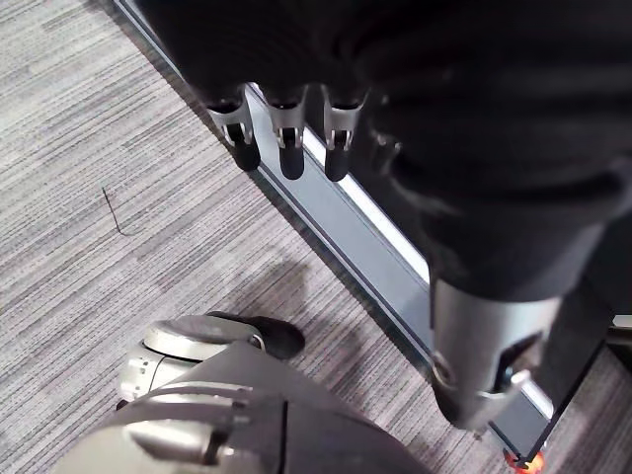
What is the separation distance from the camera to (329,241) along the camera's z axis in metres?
0.457

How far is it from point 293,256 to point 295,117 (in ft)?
1.434

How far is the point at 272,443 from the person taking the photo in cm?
12.3

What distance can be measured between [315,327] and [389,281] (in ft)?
0.600

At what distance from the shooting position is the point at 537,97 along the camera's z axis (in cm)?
4.9

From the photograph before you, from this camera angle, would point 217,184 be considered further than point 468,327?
Yes

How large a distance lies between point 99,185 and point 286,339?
44.5 cm

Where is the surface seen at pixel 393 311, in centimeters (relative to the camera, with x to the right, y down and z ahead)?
(10.2, 9.7, 44.4)

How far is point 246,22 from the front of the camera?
0.226ft

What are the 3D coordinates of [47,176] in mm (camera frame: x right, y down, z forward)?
(-500, -126, 540)

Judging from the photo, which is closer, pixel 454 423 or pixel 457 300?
pixel 457 300

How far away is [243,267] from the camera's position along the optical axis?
1.835 feet

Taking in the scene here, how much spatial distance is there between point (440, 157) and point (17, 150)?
0.772 meters

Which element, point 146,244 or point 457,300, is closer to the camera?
point 457,300

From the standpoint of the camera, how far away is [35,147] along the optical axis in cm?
54.7

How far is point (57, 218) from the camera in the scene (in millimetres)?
527

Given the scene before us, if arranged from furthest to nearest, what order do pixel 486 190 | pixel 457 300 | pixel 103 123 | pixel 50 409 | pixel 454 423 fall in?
pixel 103 123 → pixel 50 409 → pixel 454 423 → pixel 457 300 → pixel 486 190

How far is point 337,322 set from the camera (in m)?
0.563

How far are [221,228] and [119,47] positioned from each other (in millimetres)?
440

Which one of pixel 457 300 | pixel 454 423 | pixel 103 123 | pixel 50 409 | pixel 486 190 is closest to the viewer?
pixel 486 190

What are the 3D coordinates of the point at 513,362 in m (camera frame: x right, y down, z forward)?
(0.056, 0.035, 0.090)

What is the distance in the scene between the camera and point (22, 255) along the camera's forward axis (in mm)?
504

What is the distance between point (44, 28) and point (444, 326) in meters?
0.926
